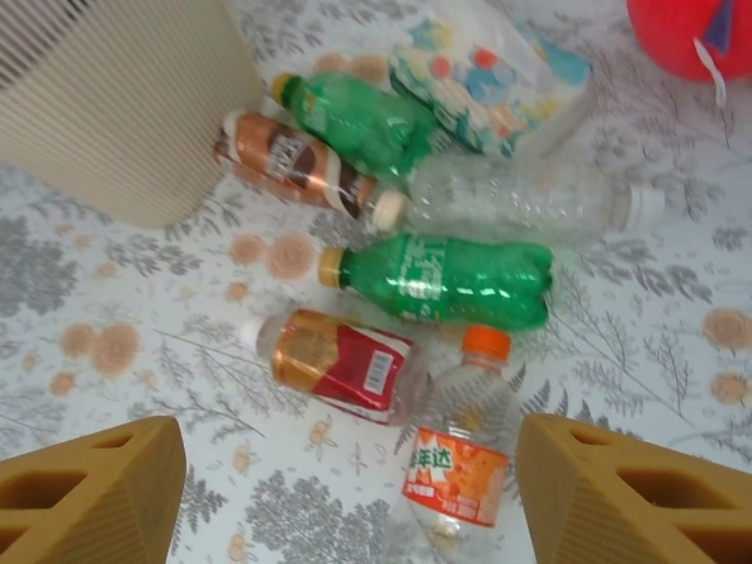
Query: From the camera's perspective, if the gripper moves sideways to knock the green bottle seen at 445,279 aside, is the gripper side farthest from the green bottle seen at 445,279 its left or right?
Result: left
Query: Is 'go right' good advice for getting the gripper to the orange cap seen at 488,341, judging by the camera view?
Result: yes
